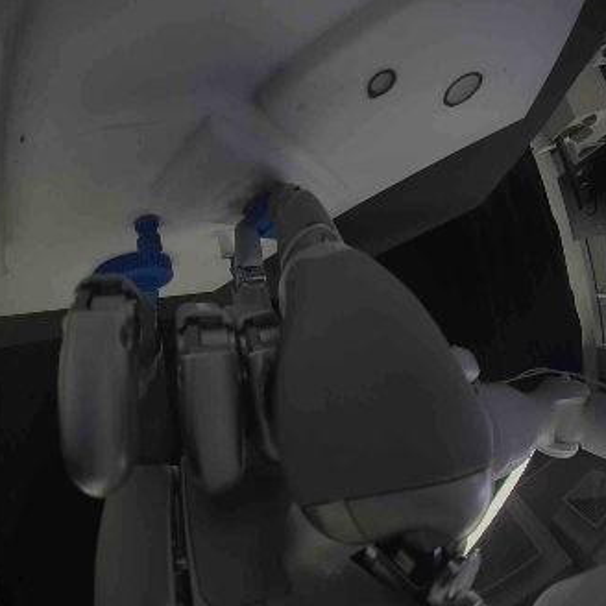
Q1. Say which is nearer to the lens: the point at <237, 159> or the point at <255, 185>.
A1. The point at <237, 159>, I think.

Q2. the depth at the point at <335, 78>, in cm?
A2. Approximately 7.1 cm.

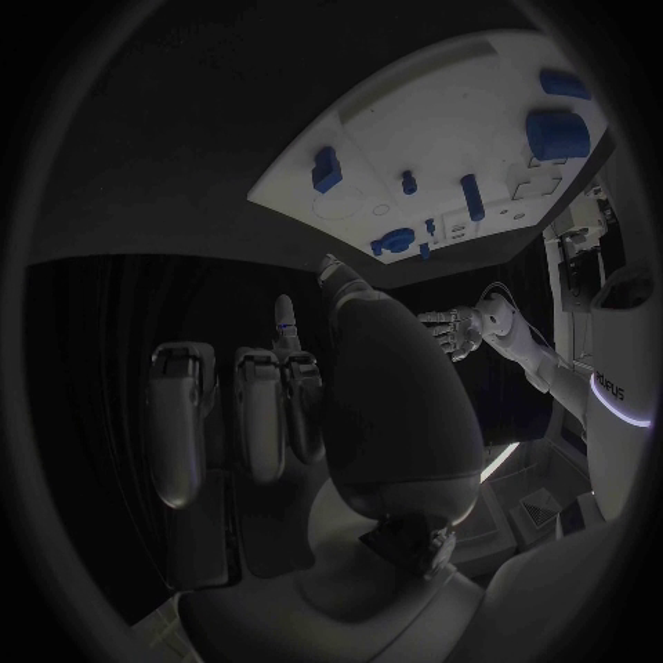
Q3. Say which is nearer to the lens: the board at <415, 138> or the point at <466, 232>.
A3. The board at <415, 138>, I think.

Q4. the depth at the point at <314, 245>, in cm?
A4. Approximately 30.9 cm.

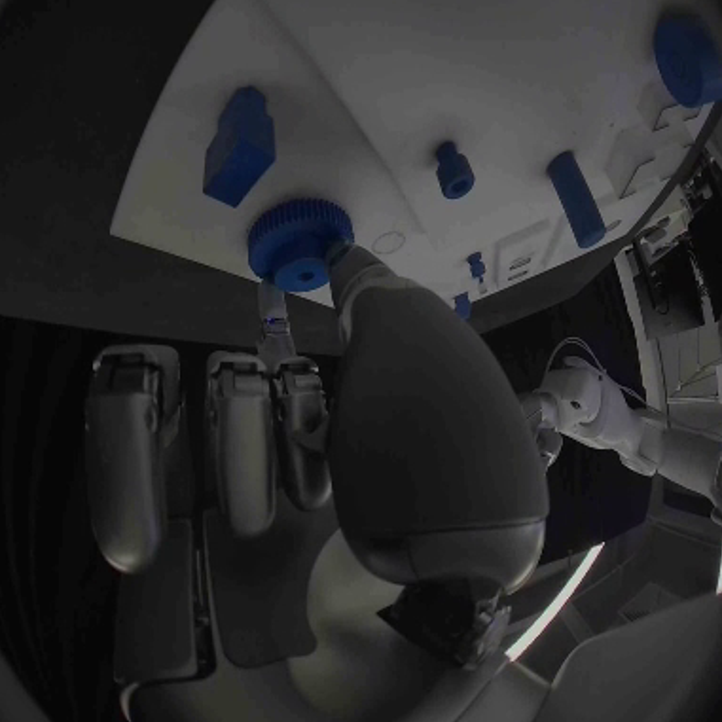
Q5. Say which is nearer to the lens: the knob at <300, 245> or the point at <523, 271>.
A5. The knob at <300, 245>, I think.

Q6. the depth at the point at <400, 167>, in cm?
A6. Approximately 8.6 cm.

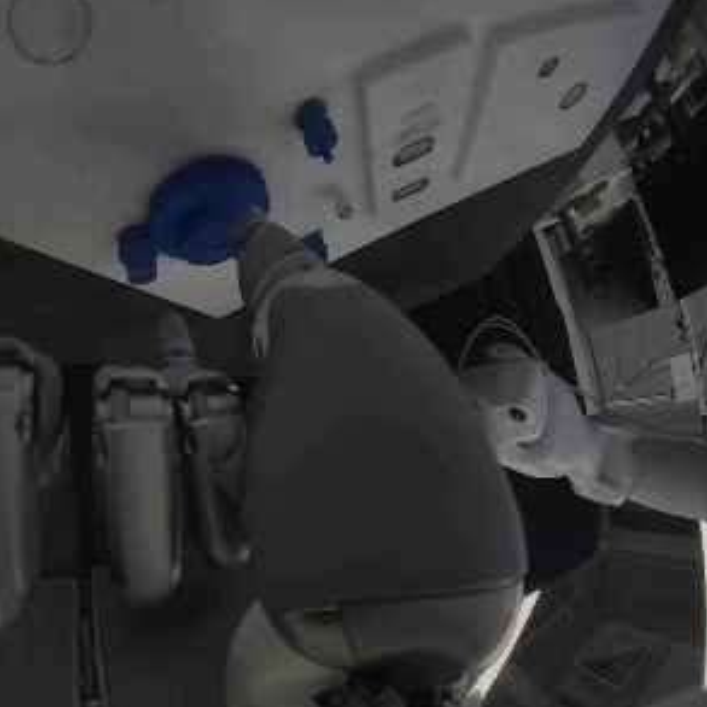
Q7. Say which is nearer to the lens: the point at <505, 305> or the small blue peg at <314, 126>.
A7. The small blue peg at <314, 126>, I think.

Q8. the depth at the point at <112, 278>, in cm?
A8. Approximately 15.6 cm.

